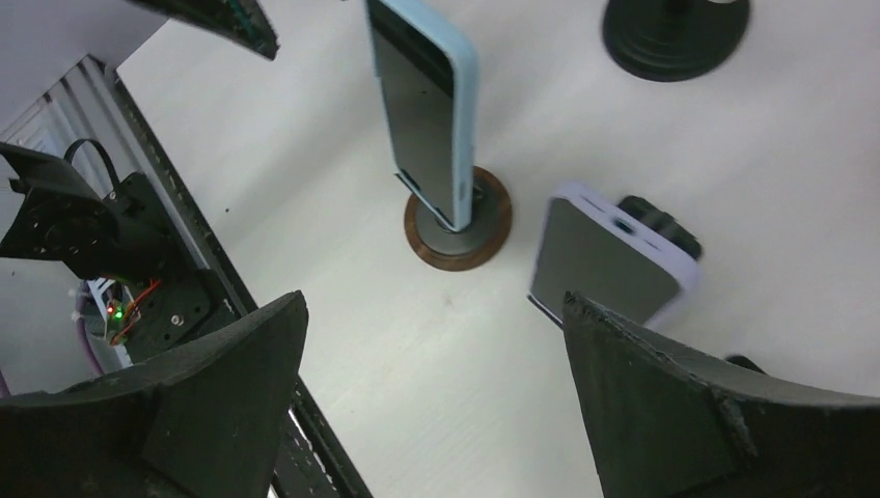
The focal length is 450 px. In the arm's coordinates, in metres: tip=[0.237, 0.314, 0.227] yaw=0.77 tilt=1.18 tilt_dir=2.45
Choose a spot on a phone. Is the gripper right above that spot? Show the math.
Phone: pixel (606, 258)
Spot straight below the gripper: (504, 345)
Offset right in the picture ≈ 0.065 m
Offset up in the picture ≈ 0.029 m
Picture right, in the arm's axes = (cos(yaw), sin(yaw)) = (cos(0.77), sin(0.77)) = (0.718, 0.696)
Picture up, in the arm's axes = (-sin(yaw), cos(yaw)) = (-0.696, 0.718)
Move = offset right × picture right + offset up × picture up = 0.065 × (0.718, 0.696) + 0.029 × (-0.696, 0.718) = (0.026, 0.066) m
Goal = tip + move = (0.237, 0.314) + (0.026, 0.066) = (0.263, 0.380) m
Length of the move = √(0.026² + 0.066²) = 0.071 m
Lined up (within 0.02 m)? 0.071 ≥ 0.02, so no
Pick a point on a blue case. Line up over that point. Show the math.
Blue case: pixel (432, 26)
Spot straight below the gripper: (504, 345)
Offset right in the picture ≈ -0.002 m
Offset up in the picture ≈ 0.115 m
Picture right, in the arm's axes = (cos(yaw), sin(yaw)) = (cos(0.77), sin(0.77)) = (0.718, 0.696)
Picture up, in the arm's axes = (-sin(yaw), cos(yaw)) = (-0.696, 0.718)
Move = offset right × picture right + offset up × picture up = -0.002 × (0.718, 0.696) + 0.115 × (-0.696, 0.718) = (-0.081, 0.081) m
Goal = tip + move = (0.237, 0.314) + (-0.081, 0.081) = (0.156, 0.395) m
Length of the move = √((-0.081)² + 0.081²) = 0.115 m
Lined up before moving (within 0.02 m)? 0.115 ≥ 0.02, so no
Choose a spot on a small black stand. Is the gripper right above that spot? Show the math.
Small black stand: pixel (670, 38)
Spot straight below the gripper: (504, 345)
Offset right in the picture ≈ 0.145 m
Offset up in the picture ≈ 0.237 m
Picture right, in the arm's axes = (cos(yaw), sin(yaw)) = (cos(0.77), sin(0.77)) = (0.718, 0.696)
Picture up, in the arm's axes = (-sin(yaw), cos(yaw)) = (-0.696, 0.718)
Move = offset right × picture right + offset up × picture up = 0.145 × (0.718, 0.696) + 0.237 × (-0.696, 0.718) = (-0.061, 0.271) m
Goal = tip + move = (0.237, 0.314) + (-0.061, 0.271) = (0.176, 0.585) m
Length of the move = √((-0.061)² + 0.271²) = 0.278 m
Lined up (within 0.02 m)? 0.278 ≥ 0.02, so no
